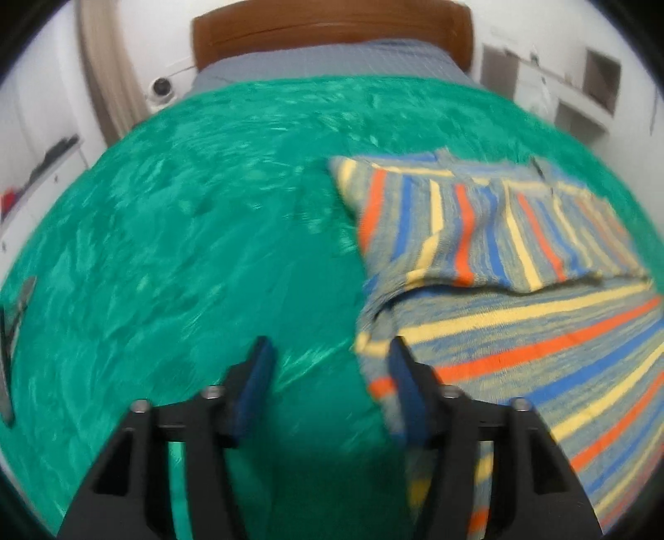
**Question:** Tell which is farther away: the green bedspread near (186, 249) or the spot at pixel (243, 300).
A) the spot at pixel (243, 300) B) the green bedspread near (186, 249)
**Answer:** B) the green bedspread near (186, 249)

**Question:** How far is the green bedspread near (186, 249) located from the spot at pixel (155, 314)?
A) 0.5 cm B) 1.2 cm C) 5.6 cm D) 2.6 cm
**Answer:** C) 5.6 cm

**Question:** I need to know which is nearer the camera, the striped garment near (510, 298) or the spot at pixel (142, 155).
A) the striped garment near (510, 298) B) the spot at pixel (142, 155)
**Answer:** A) the striped garment near (510, 298)

**Question:** What distance is the spot at pixel (365, 295) from the camera at?
A) 13.8 cm B) 7.0 cm
**Answer:** A) 13.8 cm

**Question:** Tell me the distance from the camera to the spot at pixel (180, 393).
A) 3.9 cm B) 10.7 cm C) 6.4 cm
**Answer:** B) 10.7 cm

**Question:** Give the depth of the spot at pixel (155, 314) relative to the camera.
A) 13.6 cm B) 6.8 cm C) 27.4 cm
**Answer:** A) 13.6 cm

**Question:** distance from camera to the spot at pixel (288, 285)?
A) 6.7 cm B) 14.6 cm
**Answer:** B) 14.6 cm

**Question:** Checking: how far is the spot at pixel (140, 273) from my camera right now?
A) 30.8 cm B) 15.9 cm
**Answer:** B) 15.9 cm

